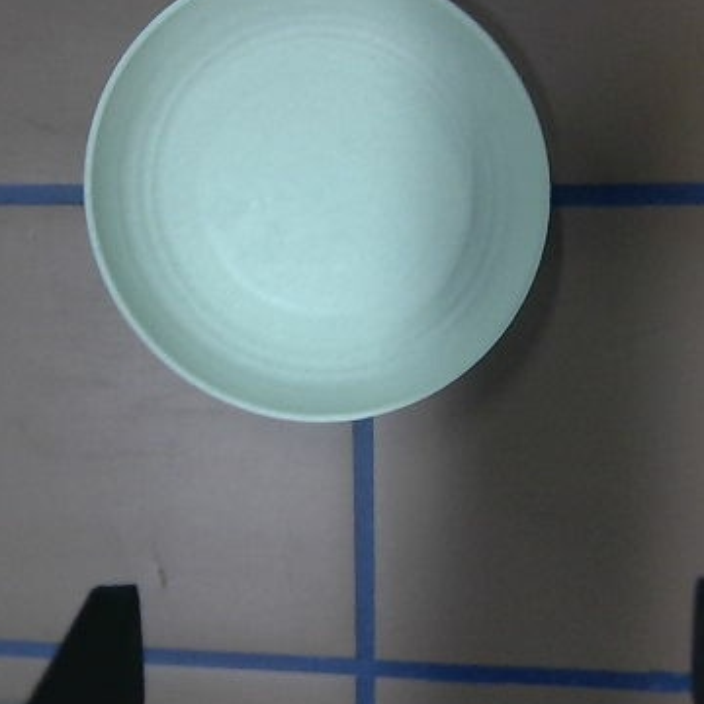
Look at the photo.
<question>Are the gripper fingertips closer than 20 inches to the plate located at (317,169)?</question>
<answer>yes</answer>
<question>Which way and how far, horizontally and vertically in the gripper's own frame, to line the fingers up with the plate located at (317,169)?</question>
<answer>left 0.9 inches, then up 3.2 inches</answer>
